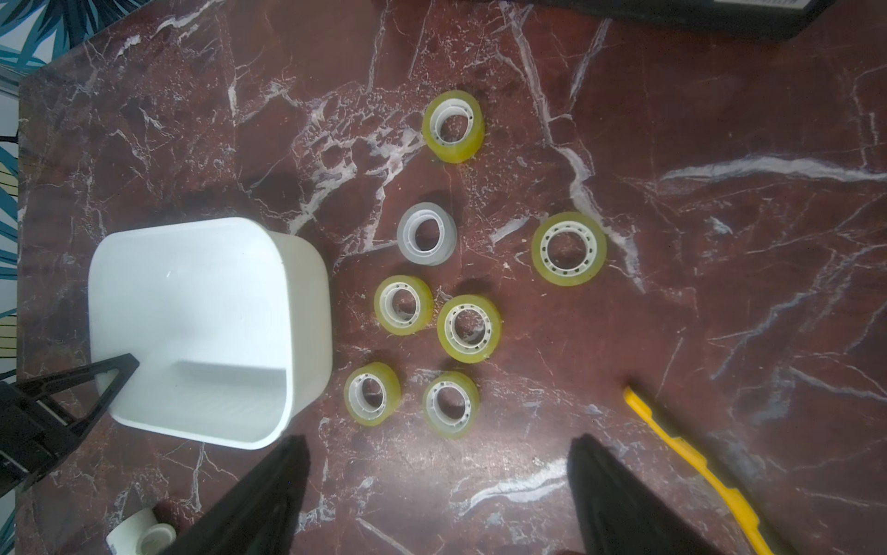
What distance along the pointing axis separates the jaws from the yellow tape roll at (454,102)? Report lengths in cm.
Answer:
Around 21.7 centimeters to go.
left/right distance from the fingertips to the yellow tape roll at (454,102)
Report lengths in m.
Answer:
0.012 meters to the right, roughly.
